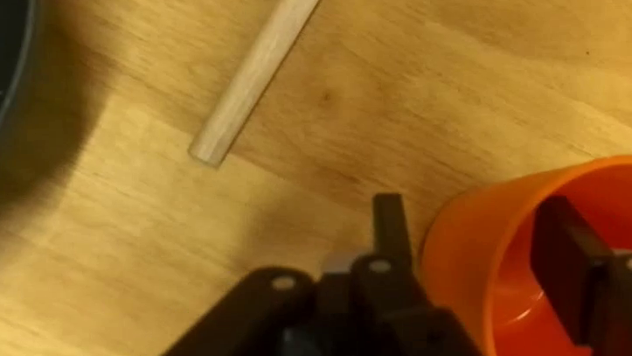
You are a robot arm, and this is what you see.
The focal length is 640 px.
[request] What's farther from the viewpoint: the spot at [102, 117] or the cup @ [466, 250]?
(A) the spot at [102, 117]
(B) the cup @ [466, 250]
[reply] A
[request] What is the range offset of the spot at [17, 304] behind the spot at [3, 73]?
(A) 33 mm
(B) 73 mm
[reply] A
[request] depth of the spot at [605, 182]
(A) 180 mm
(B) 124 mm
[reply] A
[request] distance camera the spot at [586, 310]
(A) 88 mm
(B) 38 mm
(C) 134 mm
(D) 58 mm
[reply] C
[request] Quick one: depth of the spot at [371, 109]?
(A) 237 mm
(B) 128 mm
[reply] A
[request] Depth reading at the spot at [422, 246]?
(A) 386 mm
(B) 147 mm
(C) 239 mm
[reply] C
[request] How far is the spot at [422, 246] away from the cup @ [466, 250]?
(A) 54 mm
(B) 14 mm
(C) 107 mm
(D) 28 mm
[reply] A
